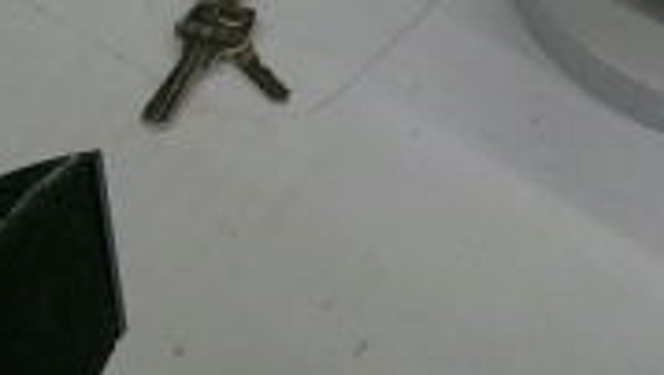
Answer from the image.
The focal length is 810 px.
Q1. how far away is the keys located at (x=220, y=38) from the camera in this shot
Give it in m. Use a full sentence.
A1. The depth of the keys located at (x=220, y=38) is 0.261 m.

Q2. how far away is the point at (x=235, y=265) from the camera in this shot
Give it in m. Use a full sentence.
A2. The depth of the point at (x=235, y=265) is 0.216 m.

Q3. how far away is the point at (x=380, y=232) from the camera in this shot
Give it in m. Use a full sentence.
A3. The depth of the point at (x=380, y=232) is 0.218 m.

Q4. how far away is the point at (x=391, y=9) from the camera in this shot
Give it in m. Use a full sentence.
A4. The depth of the point at (x=391, y=9) is 0.271 m.

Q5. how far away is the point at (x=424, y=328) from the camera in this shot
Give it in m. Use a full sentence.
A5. The depth of the point at (x=424, y=328) is 0.200 m.

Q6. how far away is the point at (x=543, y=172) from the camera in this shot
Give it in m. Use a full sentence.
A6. The depth of the point at (x=543, y=172) is 0.226 m.

